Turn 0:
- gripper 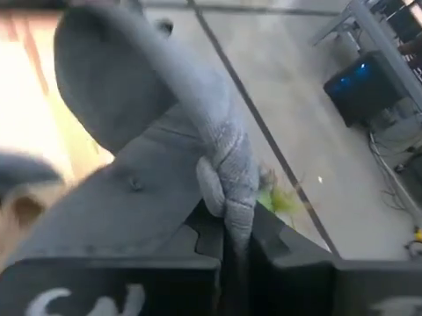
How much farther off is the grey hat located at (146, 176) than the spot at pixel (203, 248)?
Around 0.2 ft, I think.
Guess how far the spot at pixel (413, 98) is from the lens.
Close to 8.2 ft.
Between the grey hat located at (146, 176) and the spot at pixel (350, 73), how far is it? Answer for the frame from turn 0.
It comes to 9.5 ft.
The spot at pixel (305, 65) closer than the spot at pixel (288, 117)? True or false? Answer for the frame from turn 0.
False
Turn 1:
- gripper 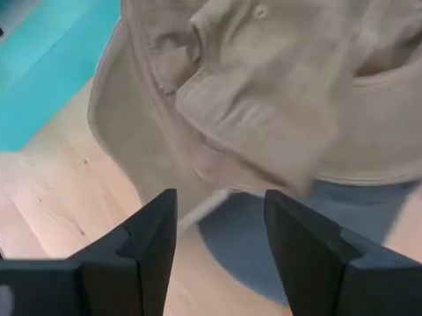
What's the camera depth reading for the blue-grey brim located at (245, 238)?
That's 0.6 ft.
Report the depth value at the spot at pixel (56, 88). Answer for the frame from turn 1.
Around 1.0 ft.
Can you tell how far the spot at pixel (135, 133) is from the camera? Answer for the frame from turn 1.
Somewhere near 0.8 ft.
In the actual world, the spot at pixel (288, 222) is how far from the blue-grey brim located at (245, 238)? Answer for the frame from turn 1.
0.4 ft or so.
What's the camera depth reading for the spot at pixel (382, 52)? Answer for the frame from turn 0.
It's roughly 8.2 ft from the lens.
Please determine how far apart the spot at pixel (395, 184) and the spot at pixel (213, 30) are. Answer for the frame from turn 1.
roughly 0.5 ft
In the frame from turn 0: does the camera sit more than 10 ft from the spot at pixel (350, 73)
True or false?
False
